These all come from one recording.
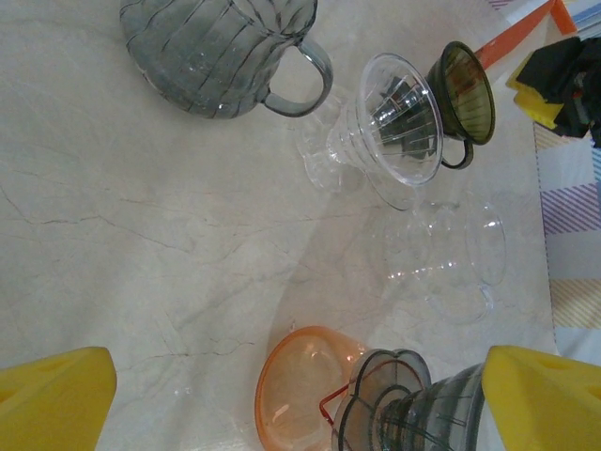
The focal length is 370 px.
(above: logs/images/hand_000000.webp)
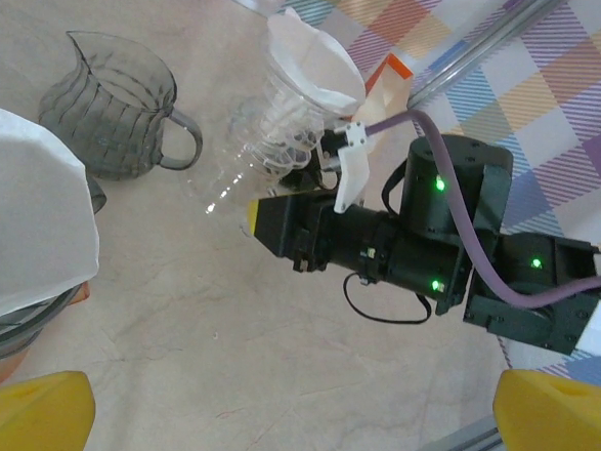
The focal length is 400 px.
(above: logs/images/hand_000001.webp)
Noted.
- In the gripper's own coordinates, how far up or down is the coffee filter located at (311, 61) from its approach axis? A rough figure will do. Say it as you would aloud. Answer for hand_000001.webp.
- up: fifty-nine millimetres
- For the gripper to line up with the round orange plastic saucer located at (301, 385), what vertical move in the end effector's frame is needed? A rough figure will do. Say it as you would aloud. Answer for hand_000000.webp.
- down: one hundred sixty-eight millimetres
